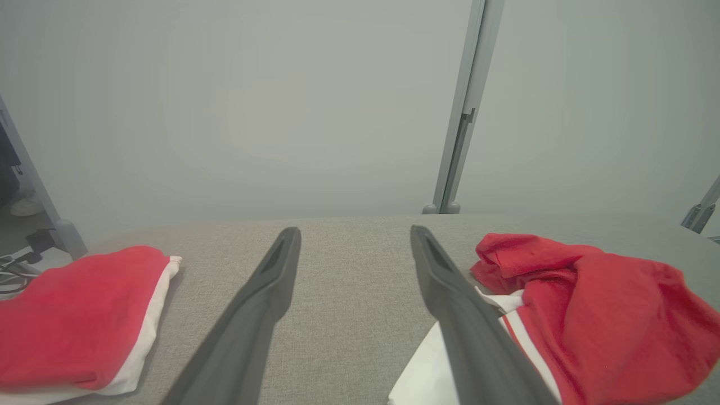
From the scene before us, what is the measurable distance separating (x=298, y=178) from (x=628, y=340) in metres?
0.638

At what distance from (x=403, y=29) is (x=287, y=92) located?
0.274 meters

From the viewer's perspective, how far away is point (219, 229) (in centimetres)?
42.3

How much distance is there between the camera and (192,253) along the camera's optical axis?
0.361 meters

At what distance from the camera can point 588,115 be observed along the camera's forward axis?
2.344 ft

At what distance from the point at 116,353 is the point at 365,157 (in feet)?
1.919

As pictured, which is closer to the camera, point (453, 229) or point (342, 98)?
point (453, 229)

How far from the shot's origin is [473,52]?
61.3cm

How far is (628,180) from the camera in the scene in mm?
835

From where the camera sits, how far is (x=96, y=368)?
0.607ft

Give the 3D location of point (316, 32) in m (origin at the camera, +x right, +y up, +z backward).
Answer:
(-0.086, 0.363, -0.547)

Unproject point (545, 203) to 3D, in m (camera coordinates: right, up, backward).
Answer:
(0.571, 0.033, -0.845)

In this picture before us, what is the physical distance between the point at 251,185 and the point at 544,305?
0.636m

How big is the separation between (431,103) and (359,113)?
17.2 centimetres

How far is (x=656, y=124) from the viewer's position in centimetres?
74.7

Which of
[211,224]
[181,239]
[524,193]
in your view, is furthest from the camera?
[524,193]

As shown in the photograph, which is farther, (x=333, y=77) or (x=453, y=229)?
(x=333, y=77)

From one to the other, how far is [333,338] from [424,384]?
88 millimetres

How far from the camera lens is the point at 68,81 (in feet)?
1.682

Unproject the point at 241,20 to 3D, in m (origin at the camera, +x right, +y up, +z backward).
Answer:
(-0.227, 0.370, -0.518)

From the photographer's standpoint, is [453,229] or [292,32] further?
[292,32]

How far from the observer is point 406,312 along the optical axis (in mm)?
283

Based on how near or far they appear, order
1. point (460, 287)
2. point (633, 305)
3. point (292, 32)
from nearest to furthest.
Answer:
point (460, 287) → point (633, 305) → point (292, 32)
